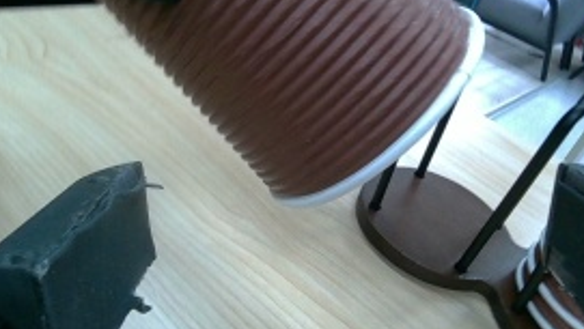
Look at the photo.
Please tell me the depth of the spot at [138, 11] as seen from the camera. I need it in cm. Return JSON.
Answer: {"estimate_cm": 11.7}
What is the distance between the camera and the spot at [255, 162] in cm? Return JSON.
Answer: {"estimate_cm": 13.9}
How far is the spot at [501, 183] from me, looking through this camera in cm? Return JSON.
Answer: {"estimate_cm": 39.5}
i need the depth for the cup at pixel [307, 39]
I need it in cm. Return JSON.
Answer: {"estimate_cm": 11.1}
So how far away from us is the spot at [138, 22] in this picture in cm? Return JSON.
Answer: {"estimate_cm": 12.0}
